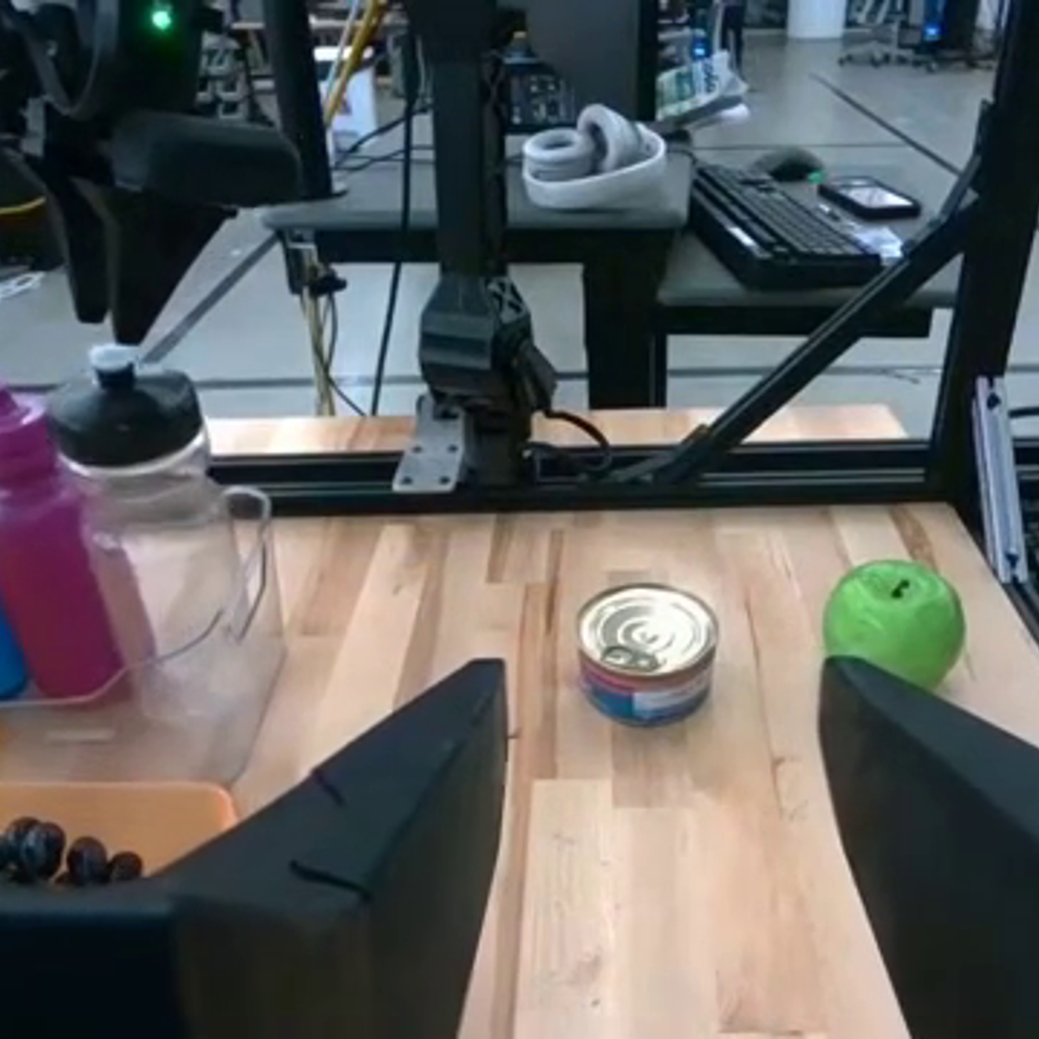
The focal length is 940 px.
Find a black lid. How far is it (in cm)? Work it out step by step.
Position in the image: (125, 417)
Edges: (47, 406), (197, 406)
Apparent size = 197 - 47 = 150 px
Actual size ~ 7.1 cm
Distance = focal length * actual size / apparent size = 940 * 7.1 / 150 = 44.5 cm
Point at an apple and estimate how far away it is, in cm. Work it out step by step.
Position in the image: (896, 624)
Edges: (833, 594), (963, 641)
Apparent size = sqrt((963 - 833)**2 + (641 - 594)**2) = 138 px
Actual size ~ 7.6 cm
Distance = focal length * actual size / apparent size = 940 * 7.6 / 138 = 51.8 cm
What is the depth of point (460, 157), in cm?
62.9
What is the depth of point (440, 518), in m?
0.749
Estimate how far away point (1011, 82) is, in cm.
57.8
